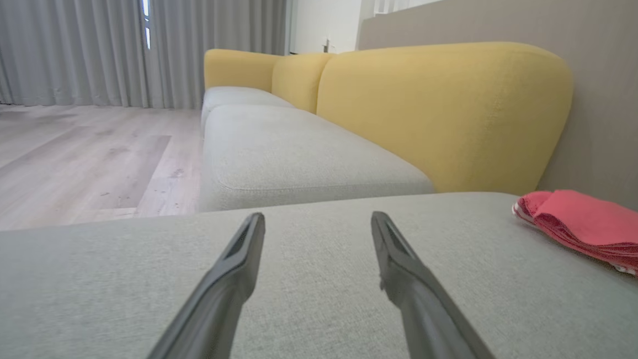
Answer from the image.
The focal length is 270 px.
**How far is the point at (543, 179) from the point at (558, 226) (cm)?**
57.6

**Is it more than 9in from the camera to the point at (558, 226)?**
Yes

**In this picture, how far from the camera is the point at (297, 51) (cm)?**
292.7

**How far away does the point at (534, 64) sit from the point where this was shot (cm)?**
60.5

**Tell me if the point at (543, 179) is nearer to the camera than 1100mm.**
Yes

